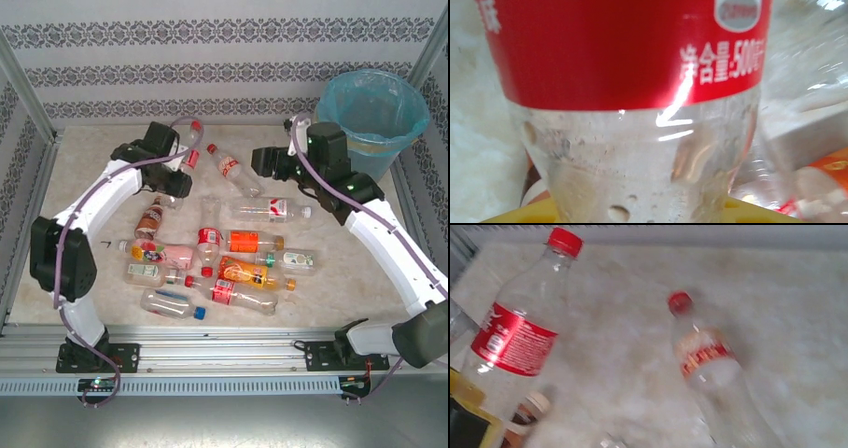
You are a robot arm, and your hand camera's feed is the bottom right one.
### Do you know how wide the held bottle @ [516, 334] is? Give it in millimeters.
around 59 mm

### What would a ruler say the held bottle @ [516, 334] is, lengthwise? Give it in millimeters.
around 165 mm

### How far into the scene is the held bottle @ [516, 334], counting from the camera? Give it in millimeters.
around 290 mm

